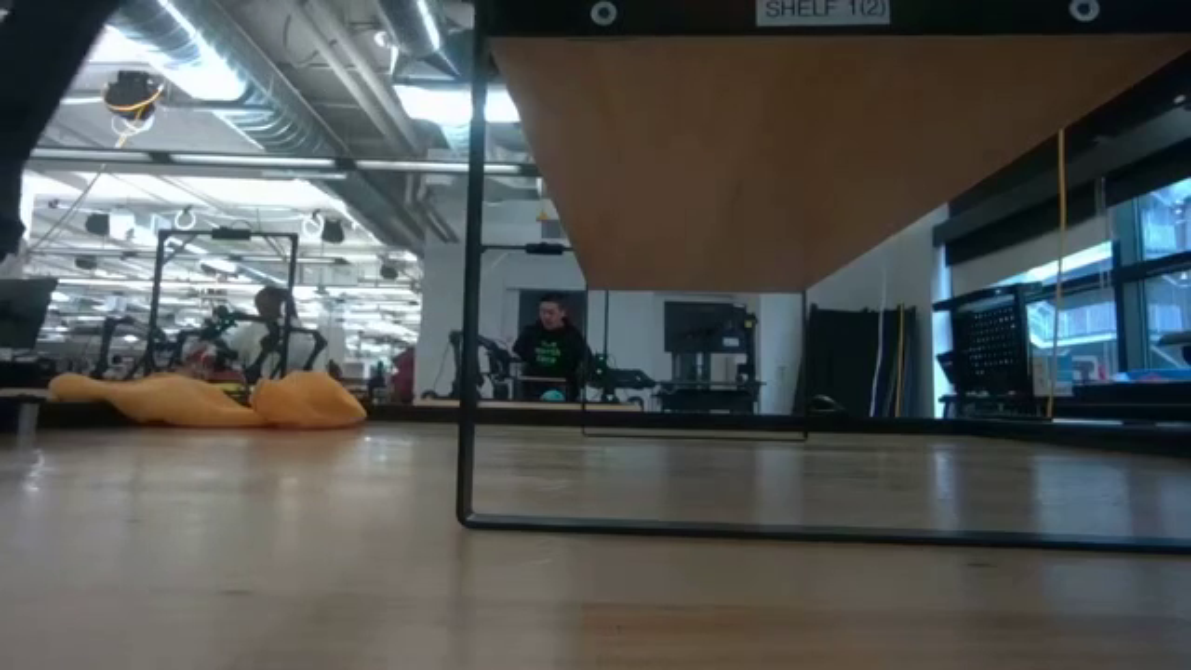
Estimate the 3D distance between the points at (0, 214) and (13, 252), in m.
0.04
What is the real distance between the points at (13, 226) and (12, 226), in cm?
0.2
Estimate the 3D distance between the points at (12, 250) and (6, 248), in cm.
1.0
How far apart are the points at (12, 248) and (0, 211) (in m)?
0.04
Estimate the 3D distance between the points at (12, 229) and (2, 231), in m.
0.01
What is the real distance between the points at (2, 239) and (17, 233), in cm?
2.0
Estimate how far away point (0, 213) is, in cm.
39.2
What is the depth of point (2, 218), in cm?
39.8
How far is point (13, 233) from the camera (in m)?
0.42
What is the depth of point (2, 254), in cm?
41.1
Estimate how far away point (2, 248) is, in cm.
40.7
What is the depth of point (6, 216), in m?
0.40
